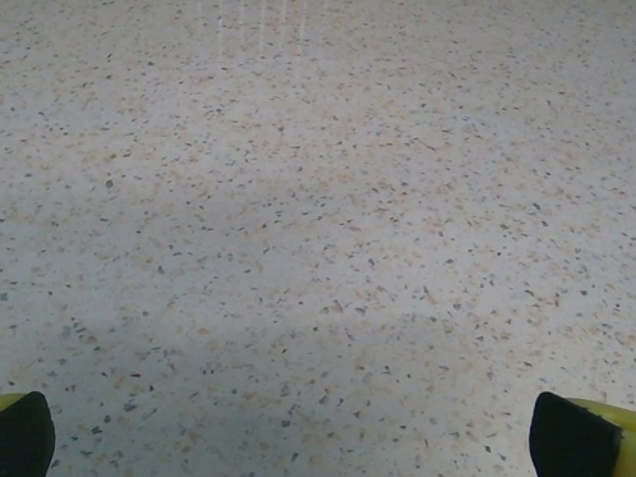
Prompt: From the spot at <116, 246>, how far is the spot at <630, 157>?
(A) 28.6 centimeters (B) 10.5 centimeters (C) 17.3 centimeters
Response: (A)

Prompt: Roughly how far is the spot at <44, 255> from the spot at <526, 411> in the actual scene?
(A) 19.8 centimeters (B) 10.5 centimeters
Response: (A)

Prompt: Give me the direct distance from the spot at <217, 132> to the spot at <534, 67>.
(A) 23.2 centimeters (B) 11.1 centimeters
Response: (A)

